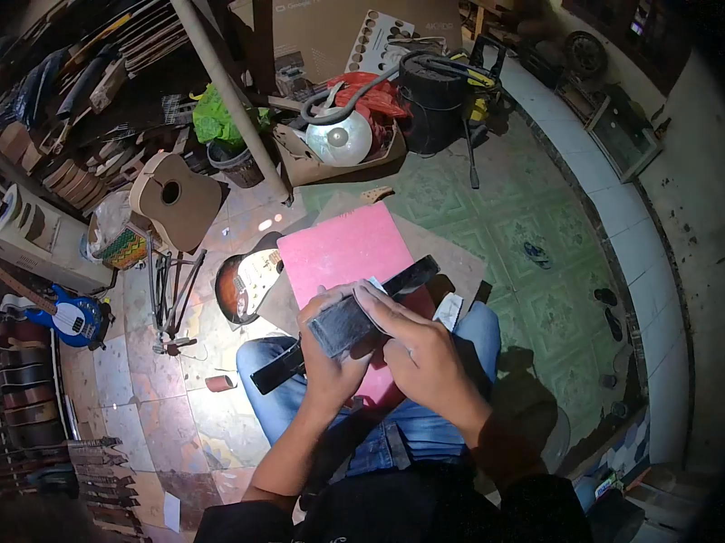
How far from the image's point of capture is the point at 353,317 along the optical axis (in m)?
0.261

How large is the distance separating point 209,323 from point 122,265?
2.346ft

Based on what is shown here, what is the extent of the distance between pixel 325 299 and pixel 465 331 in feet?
1.525

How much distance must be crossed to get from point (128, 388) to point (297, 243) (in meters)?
1.259

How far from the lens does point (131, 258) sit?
1144 millimetres

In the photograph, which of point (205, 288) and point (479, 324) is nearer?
point (479, 324)

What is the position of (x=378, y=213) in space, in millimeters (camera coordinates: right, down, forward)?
(47, -169, 799)

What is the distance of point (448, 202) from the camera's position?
1267 millimetres

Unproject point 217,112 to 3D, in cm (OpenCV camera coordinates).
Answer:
(-62.2, -72.1, 96.1)

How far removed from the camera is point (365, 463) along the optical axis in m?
0.421

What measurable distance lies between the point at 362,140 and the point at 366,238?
599 millimetres

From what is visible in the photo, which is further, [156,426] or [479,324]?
[156,426]

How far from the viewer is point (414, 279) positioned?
1.518ft

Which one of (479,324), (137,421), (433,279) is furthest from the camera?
(137,421)

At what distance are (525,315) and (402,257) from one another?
747mm

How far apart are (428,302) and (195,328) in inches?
40.92

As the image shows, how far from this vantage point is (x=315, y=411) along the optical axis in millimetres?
289

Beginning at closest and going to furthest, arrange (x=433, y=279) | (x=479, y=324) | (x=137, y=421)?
(x=479, y=324)
(x=433, y=279)
(x=137, y=421)

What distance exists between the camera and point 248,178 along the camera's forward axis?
1226 millimetres

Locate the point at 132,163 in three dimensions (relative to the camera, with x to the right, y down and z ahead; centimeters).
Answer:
(-115.5, -58.2, 97.3)

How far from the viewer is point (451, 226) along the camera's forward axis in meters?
1.240

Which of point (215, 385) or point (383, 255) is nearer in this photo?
point (383, 255)

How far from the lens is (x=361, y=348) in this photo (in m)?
0.292
